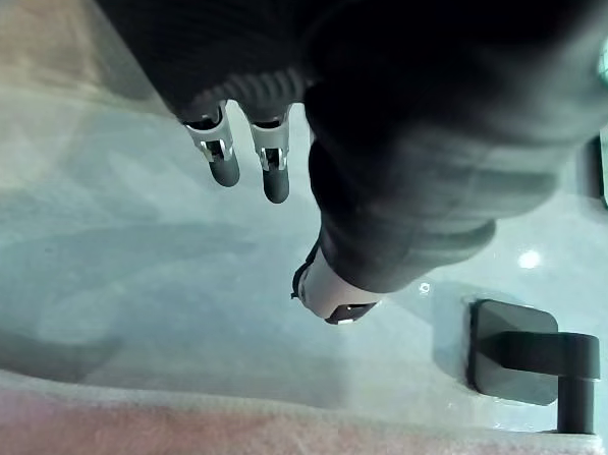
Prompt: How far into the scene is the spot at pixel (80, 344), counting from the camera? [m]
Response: 0.17

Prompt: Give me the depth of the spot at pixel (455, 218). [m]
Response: 0.06

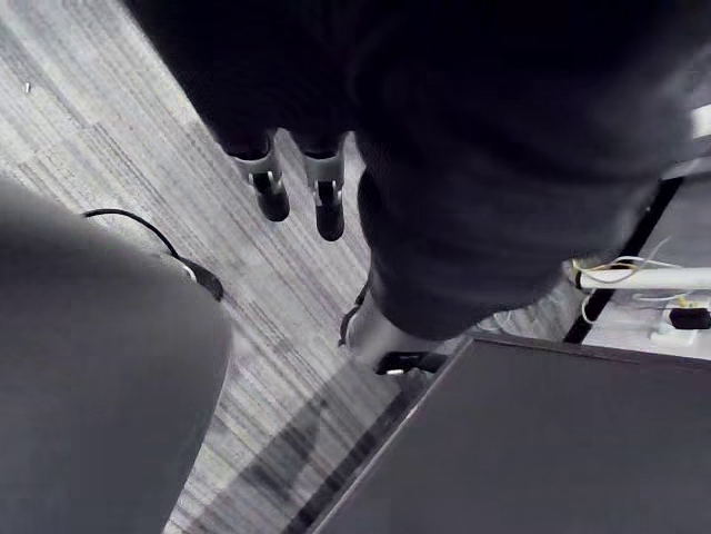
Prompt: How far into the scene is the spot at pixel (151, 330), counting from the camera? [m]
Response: 0.17

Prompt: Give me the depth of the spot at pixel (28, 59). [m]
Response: 0.47

